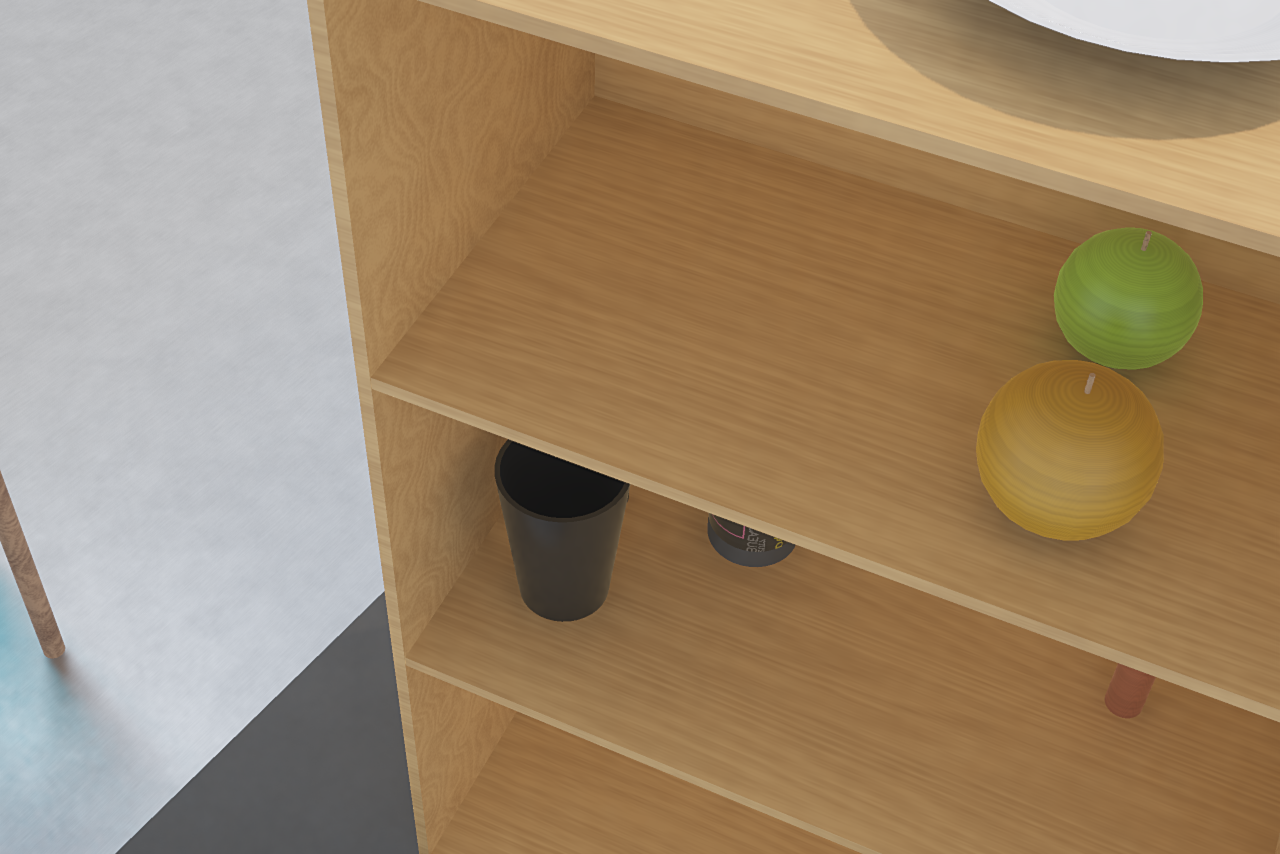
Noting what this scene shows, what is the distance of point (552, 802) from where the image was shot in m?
1.204

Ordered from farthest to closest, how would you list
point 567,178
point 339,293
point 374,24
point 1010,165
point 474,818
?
1. point 339,293
2. point 474,818
3. point 567,178
4. point 374,24
5. point 1010,165

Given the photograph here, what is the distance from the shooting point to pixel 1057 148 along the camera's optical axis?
1.952 feet

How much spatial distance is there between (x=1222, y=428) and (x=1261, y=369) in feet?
0.160

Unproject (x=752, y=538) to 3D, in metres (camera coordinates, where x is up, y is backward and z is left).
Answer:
(-0.066, -1.034, -0.067)

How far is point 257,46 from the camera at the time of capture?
316.7 centimetres

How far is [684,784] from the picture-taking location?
47.87 inches

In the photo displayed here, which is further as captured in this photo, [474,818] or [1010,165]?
[474,818]

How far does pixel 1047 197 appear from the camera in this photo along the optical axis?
901 mm

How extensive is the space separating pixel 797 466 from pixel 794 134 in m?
0.226

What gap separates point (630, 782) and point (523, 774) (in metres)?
0.075

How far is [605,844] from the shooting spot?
1183 mm

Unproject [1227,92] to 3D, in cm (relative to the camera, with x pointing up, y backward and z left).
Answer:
(11.9, -61.9, -20.8)

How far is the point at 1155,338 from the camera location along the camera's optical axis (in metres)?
0.811

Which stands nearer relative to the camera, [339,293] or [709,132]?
[709,132]

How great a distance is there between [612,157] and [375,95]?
9.00 inches

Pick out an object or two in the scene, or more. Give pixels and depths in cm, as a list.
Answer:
- cup (559, 548): 95.9 cm

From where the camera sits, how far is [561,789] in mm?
1211
